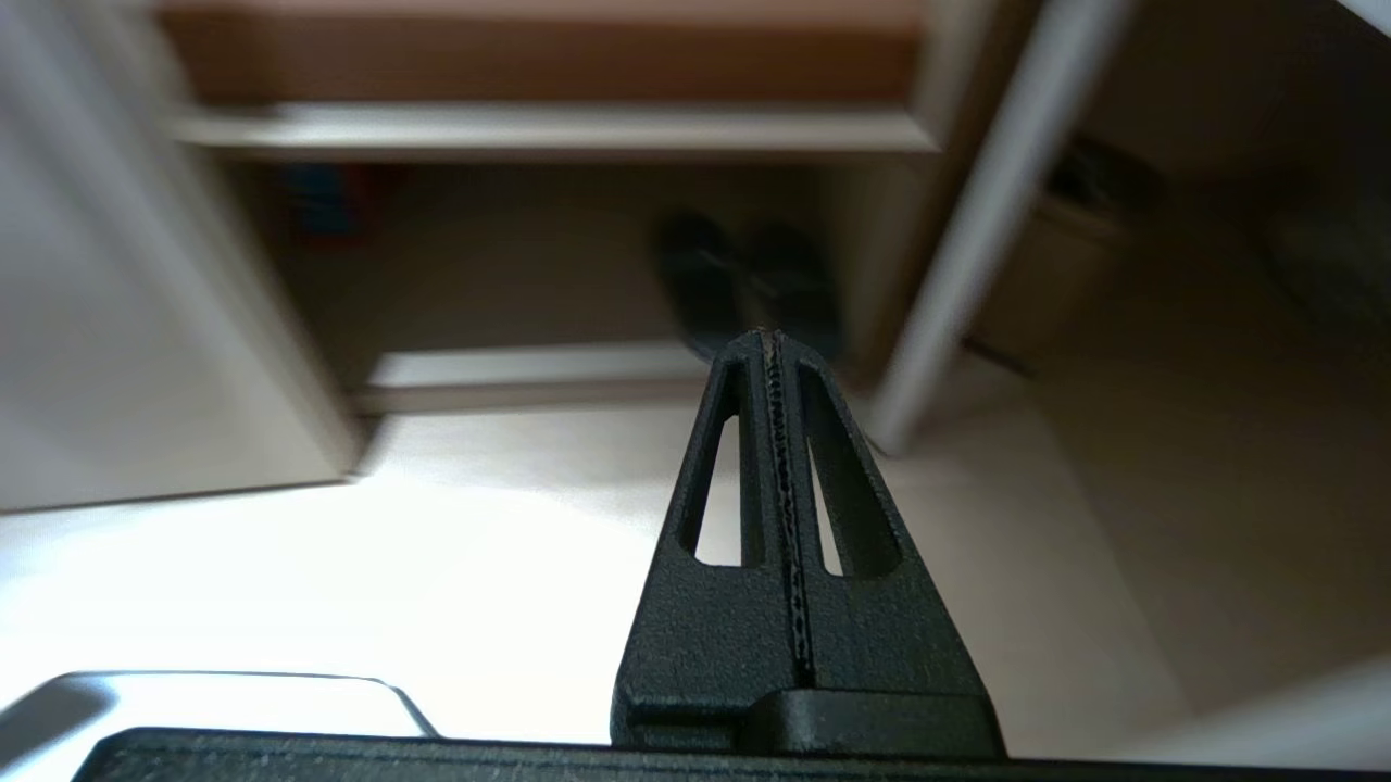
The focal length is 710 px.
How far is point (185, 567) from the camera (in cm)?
80.3
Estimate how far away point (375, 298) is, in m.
0.982
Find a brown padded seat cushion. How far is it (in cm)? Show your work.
Location: (263, 50)
Edge pixels: (175, 51), (916, 51)
Size in the image = 916 - 175 = 741 px
Real size: about 65.5 cm
Depth = focal length * real size / size in the image = 710 * 65.5 / 741 = 62.8 cm
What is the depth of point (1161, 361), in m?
1.097
